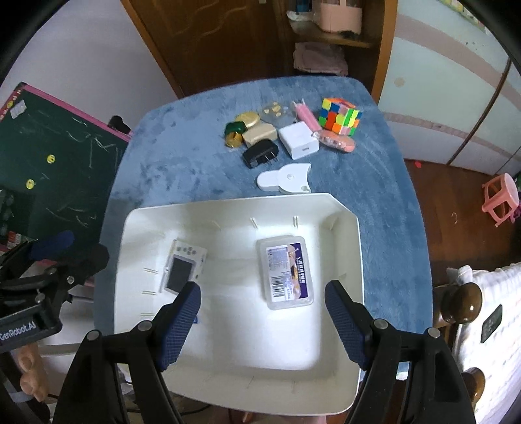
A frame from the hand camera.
Input: Would the colour puzzle cube at (340, 117) have to shift right in the image to move horizontally toward the black plug?
Output: no
Input: If the robot exchanged the positions of the colour puzzle cube at (340, 117) and the black plug, would the colour puzzle cube at (340, 117) appear on the right or left of the black plug?
Output: left
